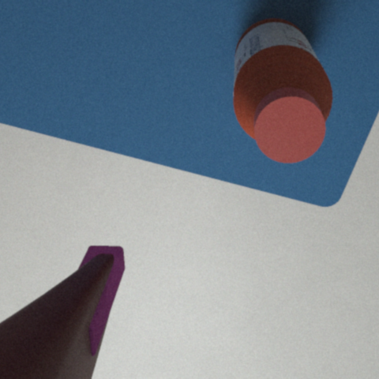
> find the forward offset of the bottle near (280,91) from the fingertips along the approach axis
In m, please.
Looks like 0.101 meters.
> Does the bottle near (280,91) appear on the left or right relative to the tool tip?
Confirmed: right.
